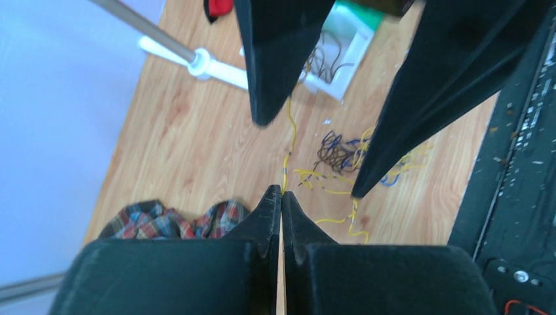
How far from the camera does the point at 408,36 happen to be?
451mm

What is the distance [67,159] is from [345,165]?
0.568m

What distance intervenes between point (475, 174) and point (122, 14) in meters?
0.558

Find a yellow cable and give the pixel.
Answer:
(294, 134)

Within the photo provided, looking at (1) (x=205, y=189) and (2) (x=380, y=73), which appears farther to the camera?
(1) (x=205, y=189)

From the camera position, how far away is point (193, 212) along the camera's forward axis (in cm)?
56.2

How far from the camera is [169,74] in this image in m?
0.633

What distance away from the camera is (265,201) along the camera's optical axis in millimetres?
122

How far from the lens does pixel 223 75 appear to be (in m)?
0.551

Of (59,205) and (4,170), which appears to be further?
(59,205)

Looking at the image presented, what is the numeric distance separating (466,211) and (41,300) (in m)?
0.807

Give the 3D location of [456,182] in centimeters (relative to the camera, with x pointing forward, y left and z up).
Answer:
(40.0, -24.6, -3.2)

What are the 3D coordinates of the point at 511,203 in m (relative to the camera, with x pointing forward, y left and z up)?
(0.373, -0.304, -0.058)

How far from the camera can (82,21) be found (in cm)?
53.6

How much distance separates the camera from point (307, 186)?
0.481m

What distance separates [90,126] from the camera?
60.7 centimetres

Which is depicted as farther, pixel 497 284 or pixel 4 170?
pixel 4 170

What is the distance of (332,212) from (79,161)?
550 millimetres
